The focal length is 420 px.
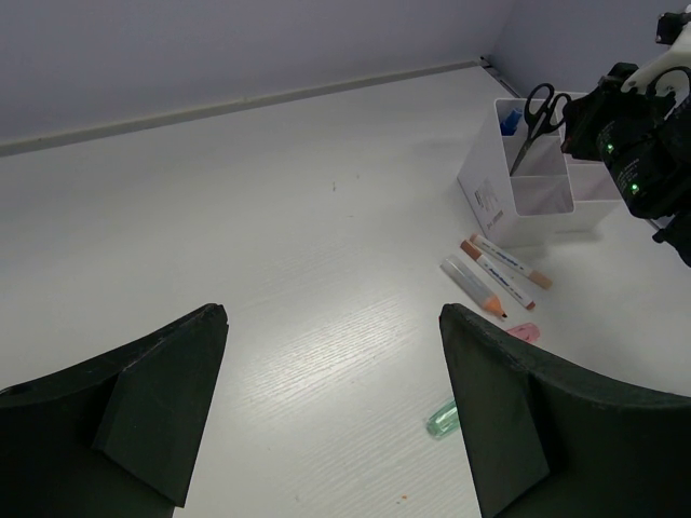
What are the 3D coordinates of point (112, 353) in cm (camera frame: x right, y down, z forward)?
(-5.5, 2.1, 9.8)

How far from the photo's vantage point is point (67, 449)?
0.07 metres

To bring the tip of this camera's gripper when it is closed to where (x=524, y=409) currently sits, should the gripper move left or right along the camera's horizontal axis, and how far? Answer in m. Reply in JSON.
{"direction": "right", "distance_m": 0.039}

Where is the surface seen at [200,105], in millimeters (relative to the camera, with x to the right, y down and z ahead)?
(-228, -246, 645)

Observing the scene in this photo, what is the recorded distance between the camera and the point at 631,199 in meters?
0.39

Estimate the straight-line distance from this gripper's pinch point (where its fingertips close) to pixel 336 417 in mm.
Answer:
299

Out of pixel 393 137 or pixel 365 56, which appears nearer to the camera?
pixel 393 137

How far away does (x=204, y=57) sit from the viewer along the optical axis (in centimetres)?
59.1

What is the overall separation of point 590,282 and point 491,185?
0.639 ft

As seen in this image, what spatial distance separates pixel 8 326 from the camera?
403 millimetres

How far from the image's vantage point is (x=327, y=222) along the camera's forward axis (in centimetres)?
55.1

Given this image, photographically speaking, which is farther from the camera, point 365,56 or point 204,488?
point 365,56

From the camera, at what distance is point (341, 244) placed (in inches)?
21.09

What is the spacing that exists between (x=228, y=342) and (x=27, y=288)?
0.21m

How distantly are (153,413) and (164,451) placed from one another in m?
0.01

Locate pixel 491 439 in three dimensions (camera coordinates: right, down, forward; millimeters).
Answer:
(34, 41, 99)

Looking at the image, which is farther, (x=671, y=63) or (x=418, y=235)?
(x=418, y=235)

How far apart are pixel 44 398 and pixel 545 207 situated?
63.0cm

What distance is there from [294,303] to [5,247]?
31.4cm

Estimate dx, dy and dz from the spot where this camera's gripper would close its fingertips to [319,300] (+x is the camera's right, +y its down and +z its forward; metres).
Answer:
(-0.028, 0.024, 0.336)

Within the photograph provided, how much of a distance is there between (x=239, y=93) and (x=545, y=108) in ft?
1.47

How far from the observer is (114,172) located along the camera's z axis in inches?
20.91

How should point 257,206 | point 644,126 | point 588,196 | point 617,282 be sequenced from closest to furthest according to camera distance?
point 644,126
point 257,206
point 617,282
point 588,196

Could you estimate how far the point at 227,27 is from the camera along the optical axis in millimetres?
574

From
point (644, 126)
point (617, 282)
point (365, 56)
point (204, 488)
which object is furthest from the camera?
point (365, 56)

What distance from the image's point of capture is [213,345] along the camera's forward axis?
0.14m

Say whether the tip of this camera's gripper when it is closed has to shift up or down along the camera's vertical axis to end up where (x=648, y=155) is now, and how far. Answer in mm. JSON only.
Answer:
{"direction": "up", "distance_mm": 115}
